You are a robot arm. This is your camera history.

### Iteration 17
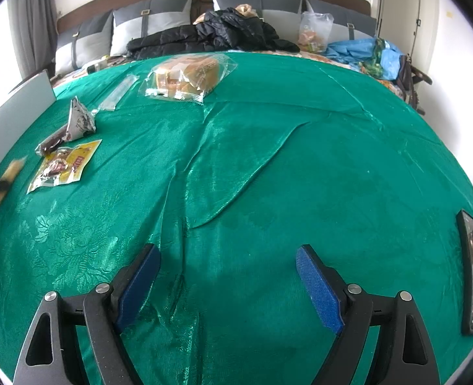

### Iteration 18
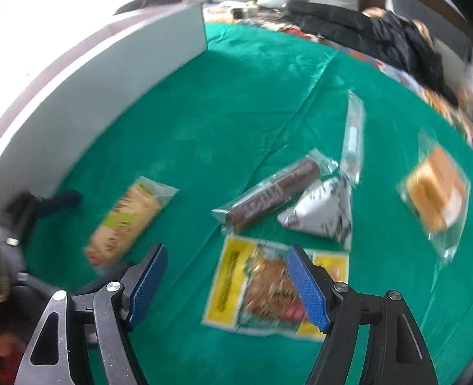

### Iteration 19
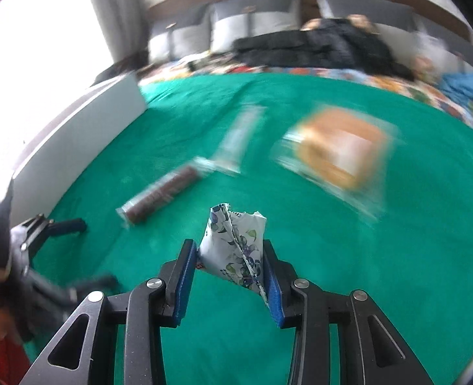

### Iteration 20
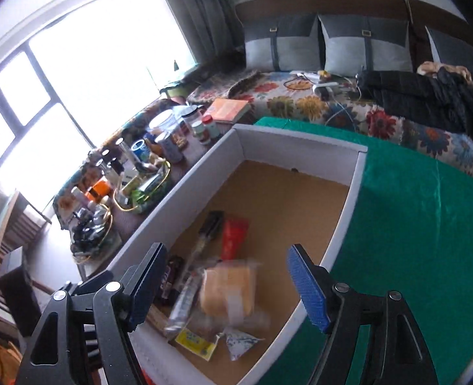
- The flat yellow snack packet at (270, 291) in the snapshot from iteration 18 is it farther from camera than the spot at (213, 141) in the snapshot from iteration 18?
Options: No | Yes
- No
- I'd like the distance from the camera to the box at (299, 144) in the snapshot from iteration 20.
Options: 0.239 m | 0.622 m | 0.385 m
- 0.385 m
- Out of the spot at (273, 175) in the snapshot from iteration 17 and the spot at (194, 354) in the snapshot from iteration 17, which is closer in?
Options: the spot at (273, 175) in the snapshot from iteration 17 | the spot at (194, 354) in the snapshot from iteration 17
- the spot at (194, 354) in the snapshot from iteration 17
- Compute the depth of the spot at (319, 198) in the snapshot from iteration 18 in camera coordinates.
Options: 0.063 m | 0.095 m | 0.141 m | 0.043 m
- 0.141 m
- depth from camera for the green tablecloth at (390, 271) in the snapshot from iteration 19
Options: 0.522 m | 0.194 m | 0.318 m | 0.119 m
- 0.119 m
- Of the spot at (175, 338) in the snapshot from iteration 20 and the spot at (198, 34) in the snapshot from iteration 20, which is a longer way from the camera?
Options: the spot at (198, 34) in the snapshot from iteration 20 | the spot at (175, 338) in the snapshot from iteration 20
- the spot at (198, 34) in the snapshot from iteration 20
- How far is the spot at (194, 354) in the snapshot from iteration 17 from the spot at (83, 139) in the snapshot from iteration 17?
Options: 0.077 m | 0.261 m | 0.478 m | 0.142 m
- 0.261 m
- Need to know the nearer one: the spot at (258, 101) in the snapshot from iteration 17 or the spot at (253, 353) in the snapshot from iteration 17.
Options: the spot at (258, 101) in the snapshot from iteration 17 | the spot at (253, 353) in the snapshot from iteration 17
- the spot at (253, 353) in the snapshot from iteration 17
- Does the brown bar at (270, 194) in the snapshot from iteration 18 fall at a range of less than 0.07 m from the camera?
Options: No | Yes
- No
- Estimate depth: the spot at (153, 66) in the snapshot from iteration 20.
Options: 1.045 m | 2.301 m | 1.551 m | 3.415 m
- 2.301 m
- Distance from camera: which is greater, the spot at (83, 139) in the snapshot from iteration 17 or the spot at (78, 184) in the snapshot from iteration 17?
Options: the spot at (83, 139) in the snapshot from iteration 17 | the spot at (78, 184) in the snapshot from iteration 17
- the spot at (83, 139) in the snapshot from iteration 17
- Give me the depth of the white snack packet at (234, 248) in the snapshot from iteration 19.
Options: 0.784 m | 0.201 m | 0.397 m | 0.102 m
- 0.102 m
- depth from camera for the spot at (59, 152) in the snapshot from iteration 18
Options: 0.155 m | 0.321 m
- 0.155 m
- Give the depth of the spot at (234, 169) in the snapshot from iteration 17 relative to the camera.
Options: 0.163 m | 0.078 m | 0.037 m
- 0.163 m
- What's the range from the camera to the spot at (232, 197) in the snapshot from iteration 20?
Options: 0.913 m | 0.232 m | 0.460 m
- 0.460 m
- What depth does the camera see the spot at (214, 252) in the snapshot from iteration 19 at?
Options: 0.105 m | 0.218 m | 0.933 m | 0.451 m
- 0.105 m
